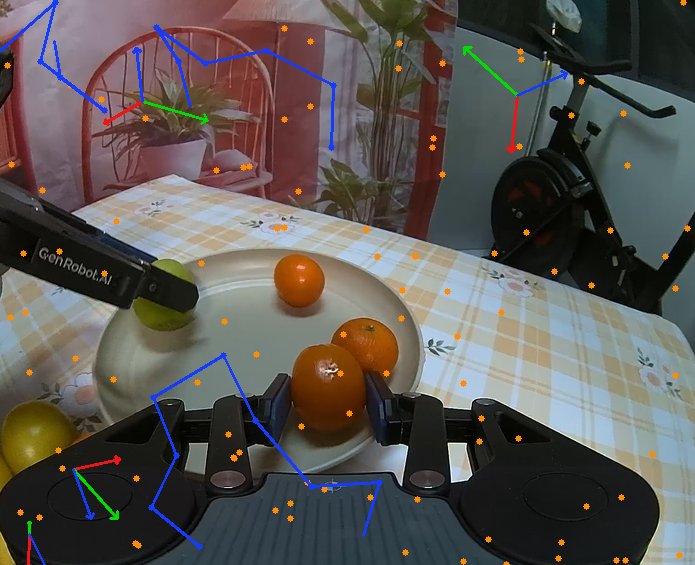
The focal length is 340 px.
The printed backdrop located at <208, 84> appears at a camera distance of 54.6 centimetres.
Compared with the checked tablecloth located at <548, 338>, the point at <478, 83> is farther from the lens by 89.3 centimetres.
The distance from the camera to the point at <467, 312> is 26.2 centimetres.
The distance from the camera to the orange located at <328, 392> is 12.5 centimetres.
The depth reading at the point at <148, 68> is 46.7 centimetres.
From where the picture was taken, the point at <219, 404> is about 8.7 centimetres away.
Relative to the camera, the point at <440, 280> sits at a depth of 30.2 centimetres.
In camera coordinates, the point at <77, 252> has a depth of 9.3 centimetres.
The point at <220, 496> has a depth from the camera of 5.0 centimetres.
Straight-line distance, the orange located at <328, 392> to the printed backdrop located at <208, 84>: 66.2 centimetres.
